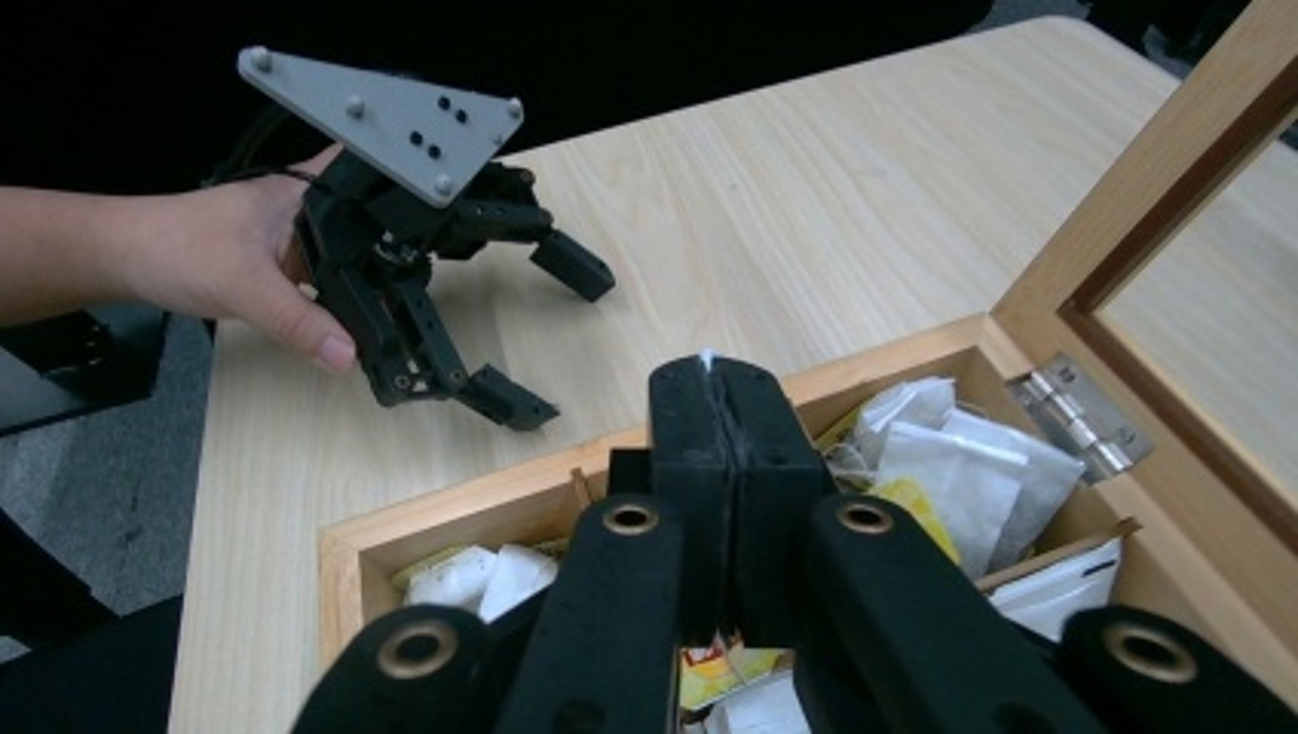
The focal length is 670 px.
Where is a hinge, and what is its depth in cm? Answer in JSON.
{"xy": [1085, 423], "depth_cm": 19.8}
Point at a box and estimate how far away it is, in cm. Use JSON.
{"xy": [1210, 564], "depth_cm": 17.1}
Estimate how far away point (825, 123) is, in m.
0.422
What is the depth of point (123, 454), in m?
1.096
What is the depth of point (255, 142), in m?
0.274
